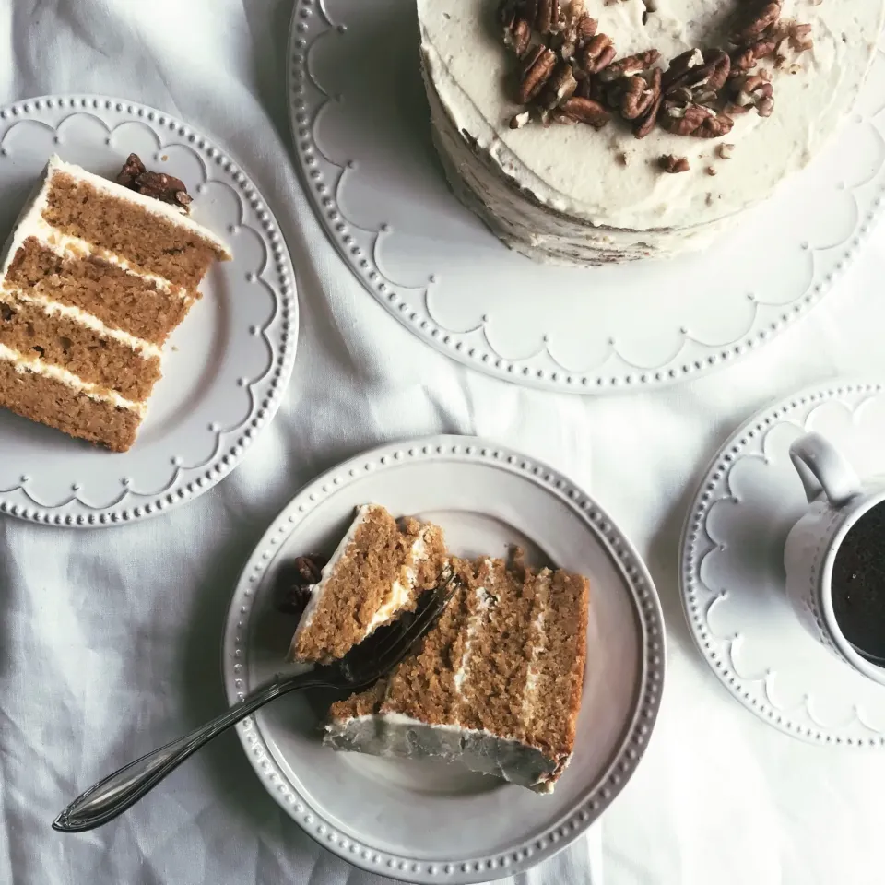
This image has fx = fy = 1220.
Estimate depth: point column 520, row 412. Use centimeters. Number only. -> 48.1
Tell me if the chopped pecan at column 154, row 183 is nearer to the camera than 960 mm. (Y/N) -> Y
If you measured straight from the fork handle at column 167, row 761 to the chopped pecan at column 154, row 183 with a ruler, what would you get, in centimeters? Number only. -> 21.7
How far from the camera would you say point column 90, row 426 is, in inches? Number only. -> 18.4
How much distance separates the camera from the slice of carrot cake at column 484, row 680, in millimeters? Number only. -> 473
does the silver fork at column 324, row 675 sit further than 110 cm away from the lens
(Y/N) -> N
